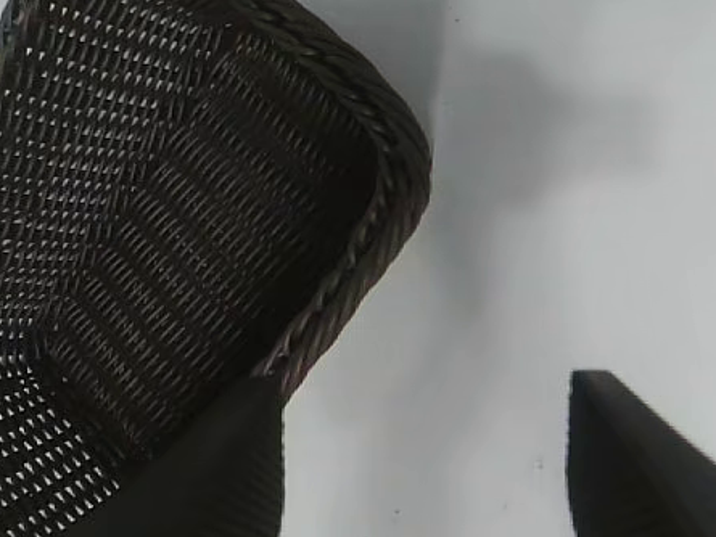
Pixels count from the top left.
I'm checking: the point at (84, 307) further than 1000 mm from the camera? no
Could you check if the point at (695, 5) is closer to the camera than 500 mm? yes
From the camera, how far is the point at (657, 391) (millimetres)? 309
hey which is further back, the point at (626, 359) or the point at (179, 267) point at (179, 267)
How far from the camera would you say the point at (504, 102) is (millimetres)? 337
How far does the point at (401, 50) lie from the point of view of this shot (millimetres)? 358
How far apart, point to point, are the point at (504, 102) and the point at (179, 267) (millimetres)? 175
Estimate the real-world distance between the point at (84, 307) and the point at (695, 5). I need it in millimetres. 308
